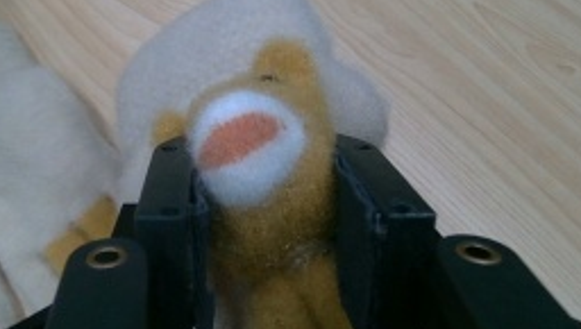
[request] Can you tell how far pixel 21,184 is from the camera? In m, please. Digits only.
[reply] 0.199
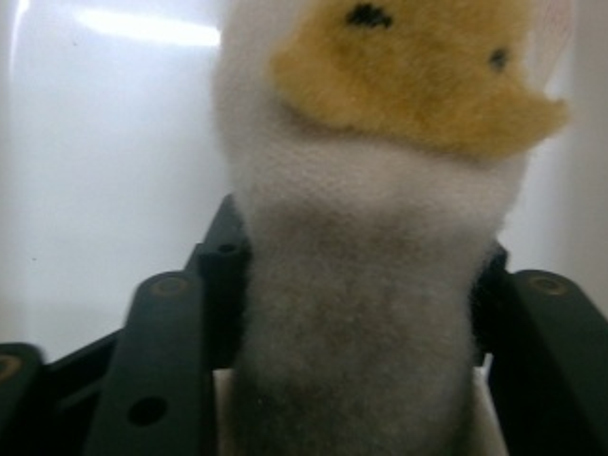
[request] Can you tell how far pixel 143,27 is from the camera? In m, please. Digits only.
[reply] 0.125
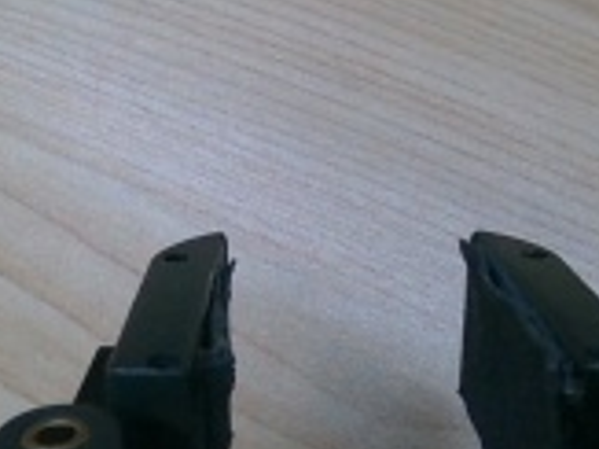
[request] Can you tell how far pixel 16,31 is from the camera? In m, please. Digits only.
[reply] 0.162
